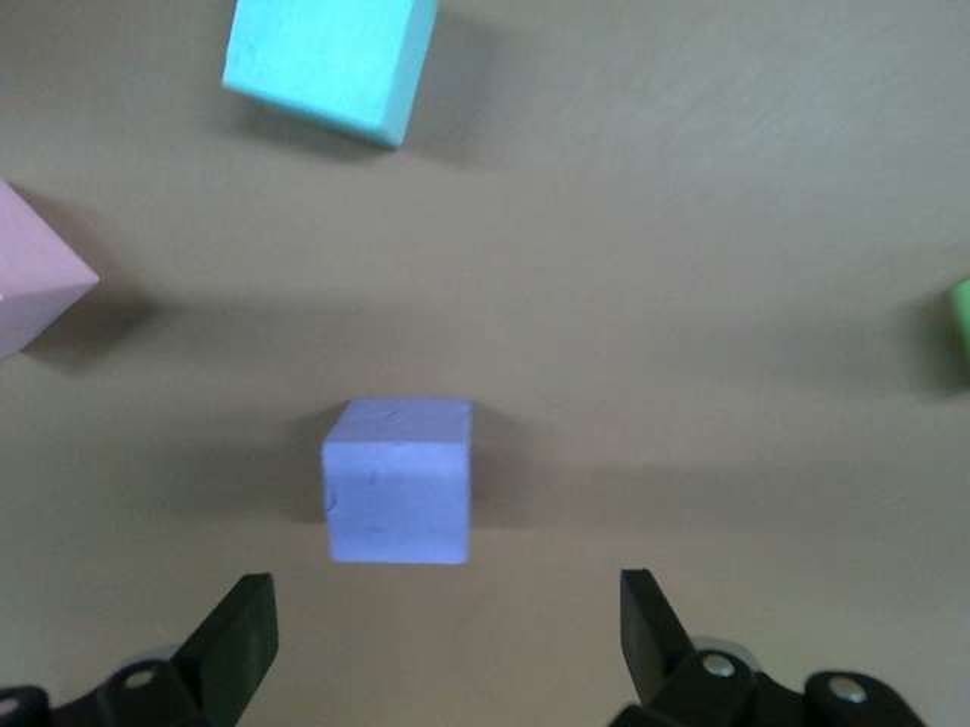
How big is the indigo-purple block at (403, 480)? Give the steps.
Real size ≈ 5.8 cm
Edges: (325, 480), (469, 480)
Size in pixels = 469 - 325 = 144 px
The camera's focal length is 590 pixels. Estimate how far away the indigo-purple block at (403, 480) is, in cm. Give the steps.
Depth = focal length · real size / size in pixels = 590 · 5.8 / 144 = 23.8 cm
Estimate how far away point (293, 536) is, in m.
0.318
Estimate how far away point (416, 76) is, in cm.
24.4
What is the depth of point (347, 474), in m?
0.235
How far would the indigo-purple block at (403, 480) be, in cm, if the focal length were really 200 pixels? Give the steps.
Depth = focal length · real size / size in pixels = 200 · 5.8 / 144 = 8.1 cm
